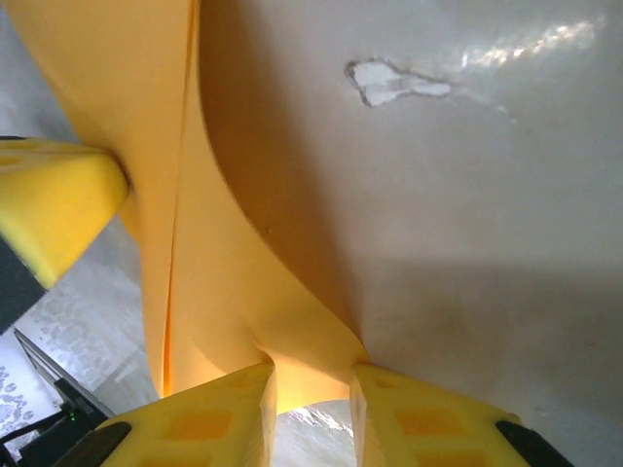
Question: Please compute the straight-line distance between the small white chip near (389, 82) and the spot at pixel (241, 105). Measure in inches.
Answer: About 1.3 in.

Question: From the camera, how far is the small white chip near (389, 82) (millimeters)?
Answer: About 58 mm.

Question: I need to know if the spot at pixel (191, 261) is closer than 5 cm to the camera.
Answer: Nope.

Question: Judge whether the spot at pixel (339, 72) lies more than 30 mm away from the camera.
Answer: Yep.

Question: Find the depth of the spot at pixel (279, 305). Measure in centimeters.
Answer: About 9.6 cm.

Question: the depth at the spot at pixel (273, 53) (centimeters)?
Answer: About 6.9 cm.

